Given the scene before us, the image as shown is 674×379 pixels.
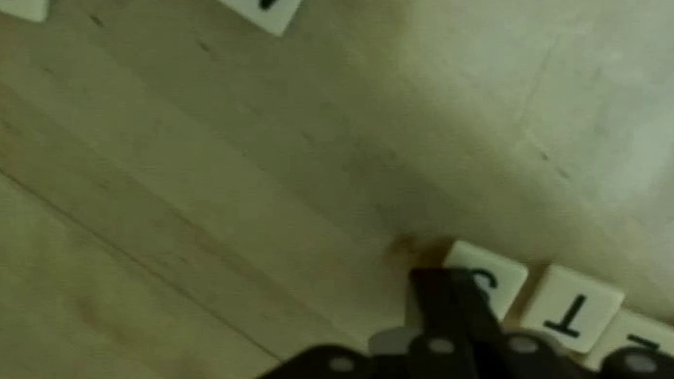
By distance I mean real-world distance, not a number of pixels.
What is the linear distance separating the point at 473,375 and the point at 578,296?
6.6cm

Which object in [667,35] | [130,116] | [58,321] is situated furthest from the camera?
[58,321]

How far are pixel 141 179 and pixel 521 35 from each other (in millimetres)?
95

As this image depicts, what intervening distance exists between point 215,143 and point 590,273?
0.309 ft

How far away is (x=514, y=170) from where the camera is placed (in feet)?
0.53

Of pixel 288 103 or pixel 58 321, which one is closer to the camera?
pixel 288 103

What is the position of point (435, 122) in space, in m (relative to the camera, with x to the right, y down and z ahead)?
(0.022, -0.015, 0.161)

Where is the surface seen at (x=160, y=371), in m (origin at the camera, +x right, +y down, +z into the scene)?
(-0.050, 0.052, 0.197)

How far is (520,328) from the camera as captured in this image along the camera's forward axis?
0.17 meters

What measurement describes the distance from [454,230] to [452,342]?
0.154 ft

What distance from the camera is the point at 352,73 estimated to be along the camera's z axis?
0.16 meters

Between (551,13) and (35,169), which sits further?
(35,169)

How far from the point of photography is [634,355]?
0.400 ft

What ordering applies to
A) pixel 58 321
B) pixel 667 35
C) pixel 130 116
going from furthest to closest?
1. pixel 58 321
2. pixel 130 116
3. pixel 667 35

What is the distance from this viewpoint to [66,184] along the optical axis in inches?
7.01

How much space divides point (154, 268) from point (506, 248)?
0.09 metres

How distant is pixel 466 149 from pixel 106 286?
10.2 cm

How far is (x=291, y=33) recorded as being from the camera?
0.16 m

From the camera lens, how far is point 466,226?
0.17 metres

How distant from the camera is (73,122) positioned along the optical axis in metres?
0.17

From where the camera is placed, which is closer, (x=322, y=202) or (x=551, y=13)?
(x=551, y=13)

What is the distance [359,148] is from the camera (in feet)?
0.54

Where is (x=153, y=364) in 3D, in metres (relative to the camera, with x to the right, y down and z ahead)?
(-0.053, 0.050, 0.197)
